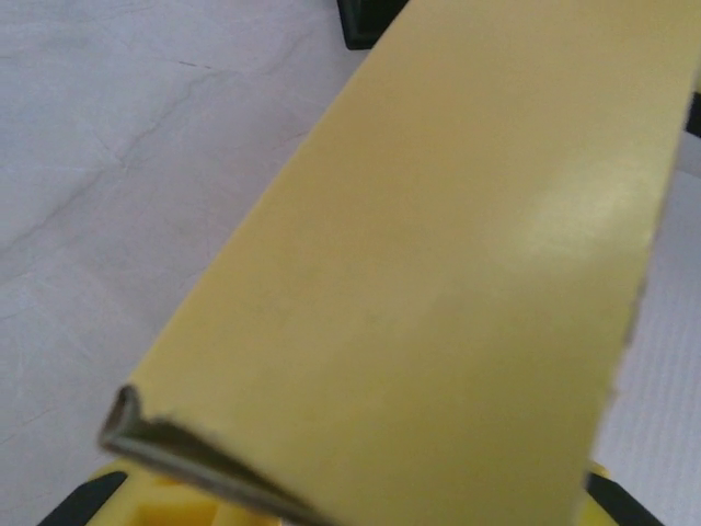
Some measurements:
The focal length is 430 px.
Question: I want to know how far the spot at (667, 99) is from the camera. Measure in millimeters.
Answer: 69

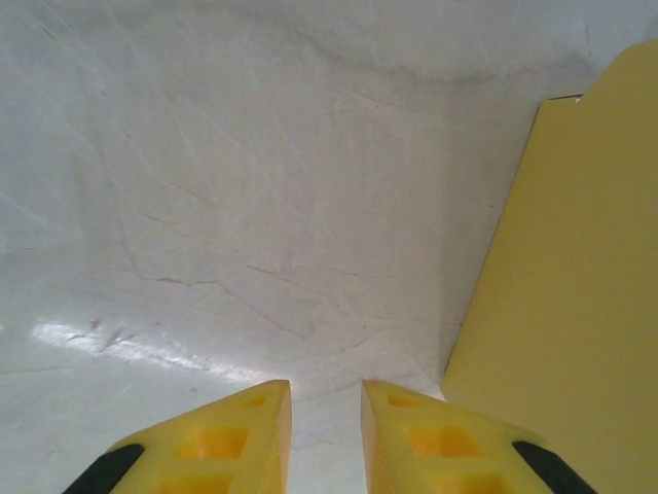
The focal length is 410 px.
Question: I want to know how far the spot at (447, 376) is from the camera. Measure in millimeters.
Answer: 276

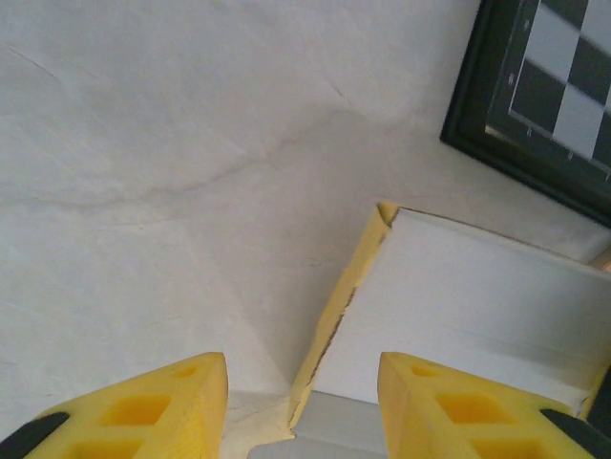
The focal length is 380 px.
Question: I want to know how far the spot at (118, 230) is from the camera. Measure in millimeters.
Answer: 205

